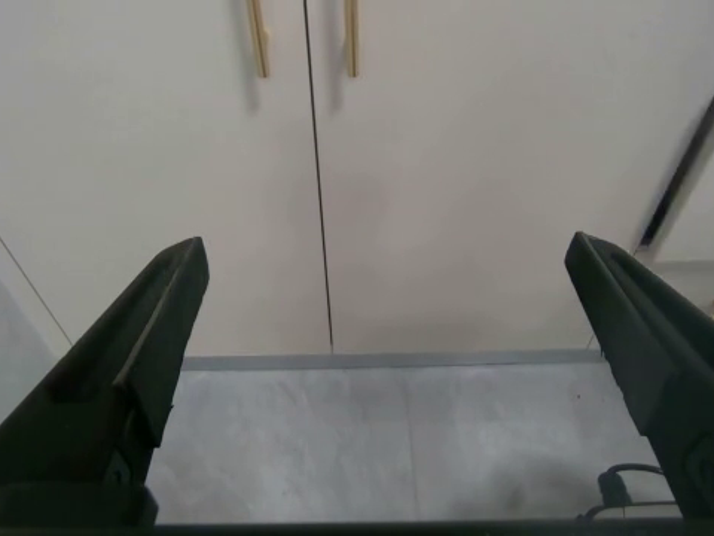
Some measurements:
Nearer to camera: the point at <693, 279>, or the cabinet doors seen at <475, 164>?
Closer: the cabinet doors seen at <475, 164>

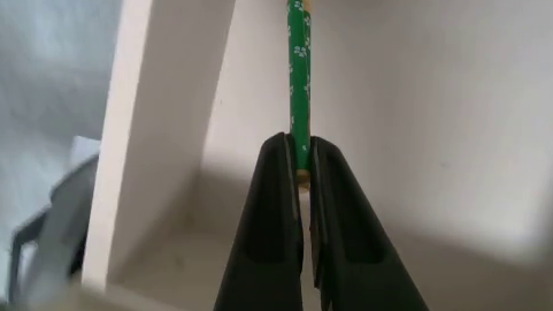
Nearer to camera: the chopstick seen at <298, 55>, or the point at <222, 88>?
Closer: the chopstick seen at <298, 55>

